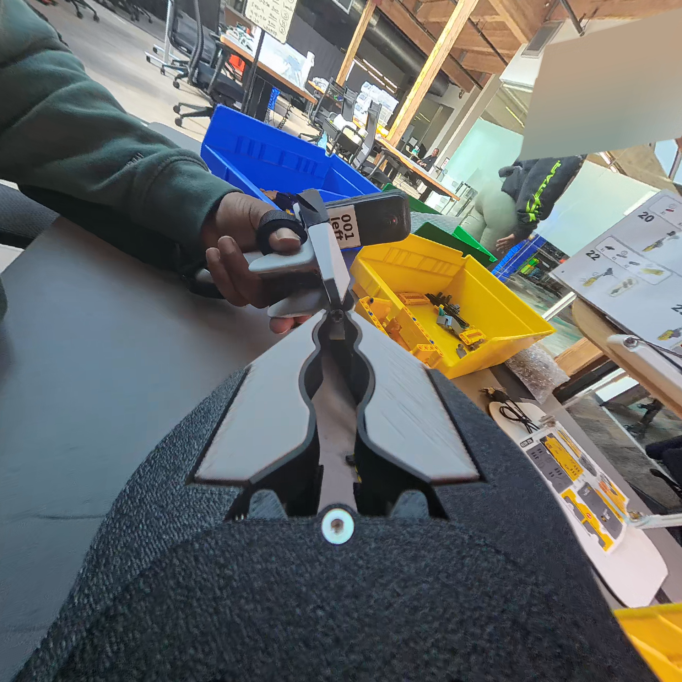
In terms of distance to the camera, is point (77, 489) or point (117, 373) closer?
point (77, 489)

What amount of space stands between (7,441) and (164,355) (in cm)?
8.8

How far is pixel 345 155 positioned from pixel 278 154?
2878mm

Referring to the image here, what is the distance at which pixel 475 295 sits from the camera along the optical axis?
1.846ft

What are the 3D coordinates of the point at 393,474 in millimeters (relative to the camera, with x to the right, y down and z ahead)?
(13, 32, 68)

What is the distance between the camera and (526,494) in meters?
0.060

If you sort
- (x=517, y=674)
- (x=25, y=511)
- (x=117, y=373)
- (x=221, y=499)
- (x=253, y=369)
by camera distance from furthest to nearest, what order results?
(x=117, y=373) > (x=25, y=511) > (x=253, y=369) > (x=221, y=499) > (x=517, y=674)

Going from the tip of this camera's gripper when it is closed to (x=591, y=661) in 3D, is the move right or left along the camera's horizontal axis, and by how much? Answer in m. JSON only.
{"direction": "right", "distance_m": 0.033}

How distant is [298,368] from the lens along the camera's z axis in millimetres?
95

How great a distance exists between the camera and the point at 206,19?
276.9 cm

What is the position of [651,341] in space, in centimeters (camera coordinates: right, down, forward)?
(30.0, 0.1, 27.7)

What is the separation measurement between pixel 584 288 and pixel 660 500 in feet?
9.745

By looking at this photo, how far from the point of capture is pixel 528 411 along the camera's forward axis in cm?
44.2

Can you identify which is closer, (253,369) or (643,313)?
(253,369)

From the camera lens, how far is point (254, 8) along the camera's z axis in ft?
5.190

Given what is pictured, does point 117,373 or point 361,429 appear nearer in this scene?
point 361,429

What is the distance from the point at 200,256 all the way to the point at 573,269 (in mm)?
412

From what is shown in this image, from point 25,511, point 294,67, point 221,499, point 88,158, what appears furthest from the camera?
point 294,67

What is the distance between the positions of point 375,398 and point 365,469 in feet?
0.063

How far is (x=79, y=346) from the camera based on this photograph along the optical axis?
186 mm

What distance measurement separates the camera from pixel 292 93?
2.278 metres

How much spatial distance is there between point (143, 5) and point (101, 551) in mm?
7043

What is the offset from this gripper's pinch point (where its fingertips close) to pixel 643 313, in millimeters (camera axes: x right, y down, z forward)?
(303, -14, 134)

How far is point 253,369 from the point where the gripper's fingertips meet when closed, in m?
0.069

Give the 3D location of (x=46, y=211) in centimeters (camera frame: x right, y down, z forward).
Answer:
(-28.5, -12.5, 27.7)

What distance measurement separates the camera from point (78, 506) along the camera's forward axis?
136 millimetres

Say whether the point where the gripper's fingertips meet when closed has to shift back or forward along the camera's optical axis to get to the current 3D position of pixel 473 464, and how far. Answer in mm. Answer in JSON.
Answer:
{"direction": "back", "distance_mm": 86}
